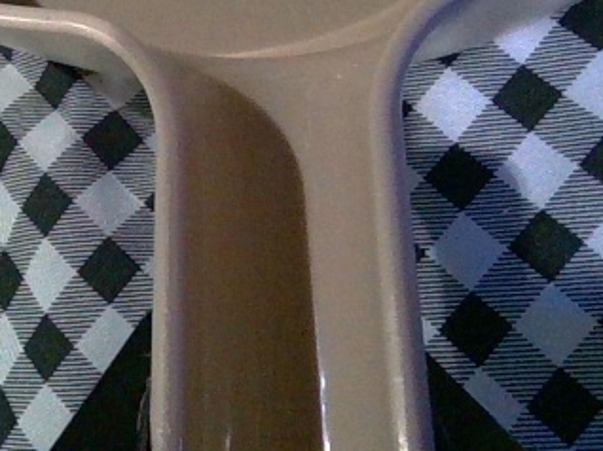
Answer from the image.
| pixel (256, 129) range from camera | 100 mm. |
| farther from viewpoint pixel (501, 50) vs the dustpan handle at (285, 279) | Pixel (501, 50). |
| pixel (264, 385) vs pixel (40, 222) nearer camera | Pixel (264, 385). |
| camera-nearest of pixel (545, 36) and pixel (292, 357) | Pixel (292, 357). |
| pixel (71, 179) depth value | 159 mm. |
